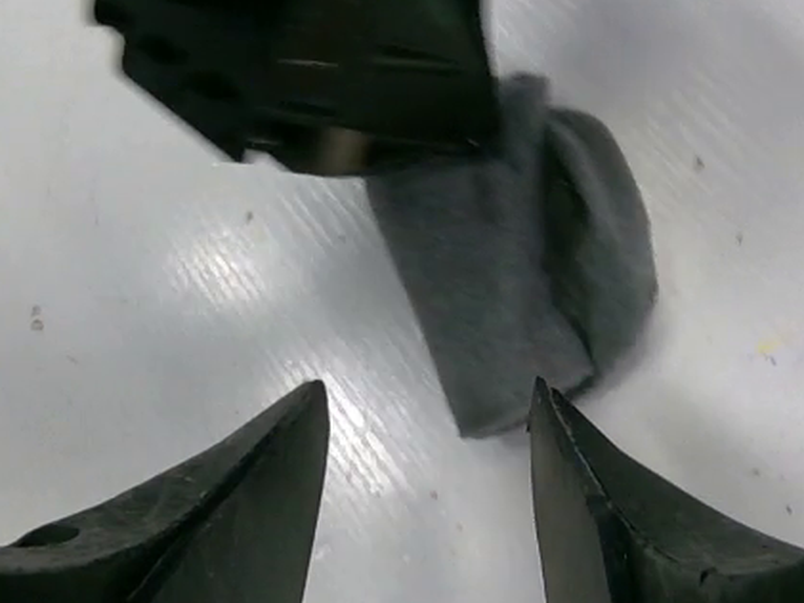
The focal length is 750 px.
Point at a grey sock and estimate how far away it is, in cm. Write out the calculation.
Location: (520, 249)
Endpoints: (407, 293), (640, 202)
Size in pixels = sqrt((640 - 407)^2 + (293 - 202)^2) = 250 px
Real size: about 7.0 cm
Distance = focal length * real size / size in pixels = 750 * 7.0 / 250 = 21.0 cm
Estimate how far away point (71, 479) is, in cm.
24.6
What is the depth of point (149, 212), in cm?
25.5
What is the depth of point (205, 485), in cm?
9.3
